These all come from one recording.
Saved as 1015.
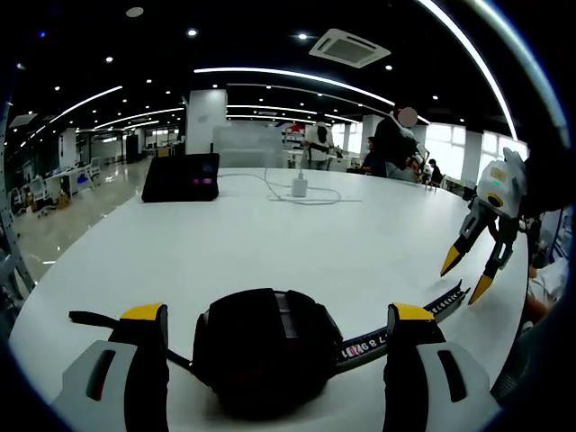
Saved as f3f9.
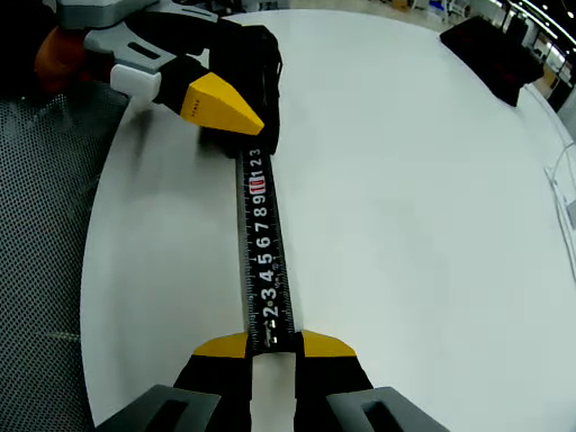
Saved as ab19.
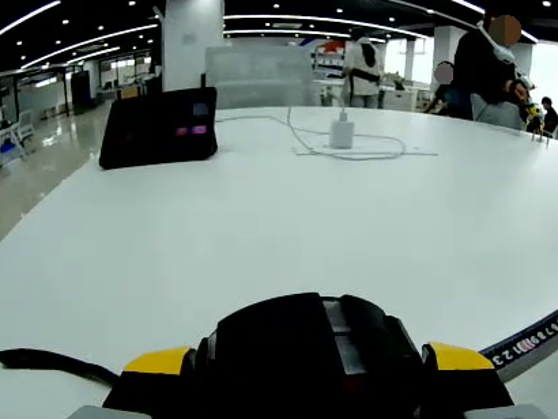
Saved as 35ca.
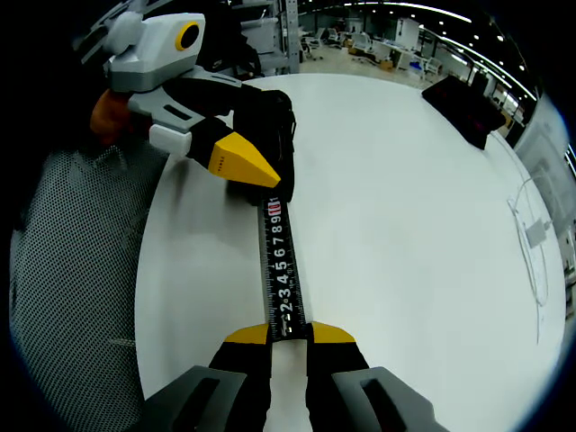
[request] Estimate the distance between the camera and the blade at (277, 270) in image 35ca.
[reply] 0.12 meters
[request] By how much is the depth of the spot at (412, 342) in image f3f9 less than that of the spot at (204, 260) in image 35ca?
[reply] 0.03 meters
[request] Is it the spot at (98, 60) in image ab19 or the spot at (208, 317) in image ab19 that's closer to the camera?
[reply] the spot at (208, 317) in image ab19
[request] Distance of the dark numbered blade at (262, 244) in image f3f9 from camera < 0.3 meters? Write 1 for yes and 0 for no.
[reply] 1
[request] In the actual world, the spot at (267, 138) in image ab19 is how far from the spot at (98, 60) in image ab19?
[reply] 6.51 meters
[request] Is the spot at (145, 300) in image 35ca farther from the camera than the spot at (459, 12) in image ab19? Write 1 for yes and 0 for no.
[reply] 0
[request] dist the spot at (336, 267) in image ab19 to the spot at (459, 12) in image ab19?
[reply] 5.88 meters
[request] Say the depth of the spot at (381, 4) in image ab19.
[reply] 4.42 meters
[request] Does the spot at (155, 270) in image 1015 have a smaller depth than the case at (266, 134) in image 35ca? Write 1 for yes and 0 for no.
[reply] 0
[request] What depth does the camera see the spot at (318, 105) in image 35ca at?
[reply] 0.25 meters
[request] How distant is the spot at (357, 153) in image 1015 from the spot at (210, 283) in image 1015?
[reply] 5.47 meters
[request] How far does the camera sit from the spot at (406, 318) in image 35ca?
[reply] 0.12 meters
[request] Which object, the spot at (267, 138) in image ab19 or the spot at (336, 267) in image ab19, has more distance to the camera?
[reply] the spot at (267, 138) in image ab19
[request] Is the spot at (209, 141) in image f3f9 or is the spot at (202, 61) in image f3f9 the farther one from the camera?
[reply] the spot at (202, 61) in image f3f9
